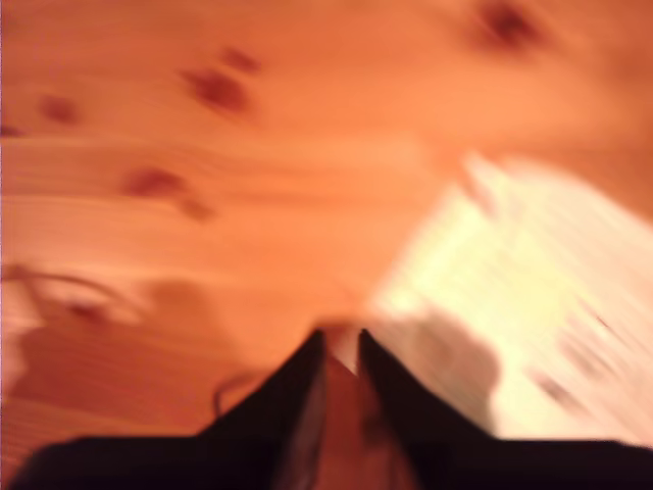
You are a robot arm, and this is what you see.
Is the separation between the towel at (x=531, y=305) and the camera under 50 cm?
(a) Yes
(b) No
(a)
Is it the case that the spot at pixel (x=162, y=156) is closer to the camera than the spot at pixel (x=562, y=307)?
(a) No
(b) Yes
(a)
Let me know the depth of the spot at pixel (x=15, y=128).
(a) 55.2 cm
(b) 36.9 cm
(b)
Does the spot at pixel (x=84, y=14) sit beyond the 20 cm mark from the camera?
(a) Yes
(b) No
(a)
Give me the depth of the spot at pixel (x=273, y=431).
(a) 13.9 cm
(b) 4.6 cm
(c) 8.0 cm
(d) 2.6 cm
(c)
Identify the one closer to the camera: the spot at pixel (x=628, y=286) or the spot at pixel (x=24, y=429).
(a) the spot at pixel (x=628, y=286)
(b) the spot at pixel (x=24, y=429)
(a)
